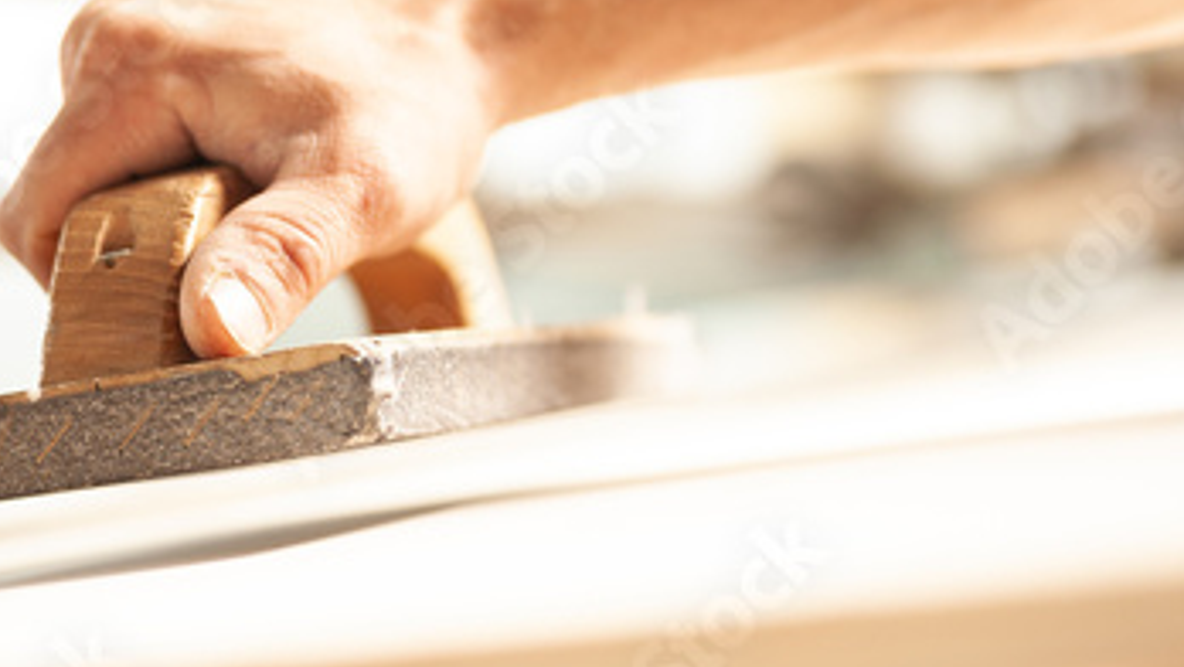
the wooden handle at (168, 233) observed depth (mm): 508
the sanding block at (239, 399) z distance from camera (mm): 479
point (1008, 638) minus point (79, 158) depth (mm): -184
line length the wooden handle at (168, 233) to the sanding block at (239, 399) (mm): 51
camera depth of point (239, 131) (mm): 529
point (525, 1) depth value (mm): 553
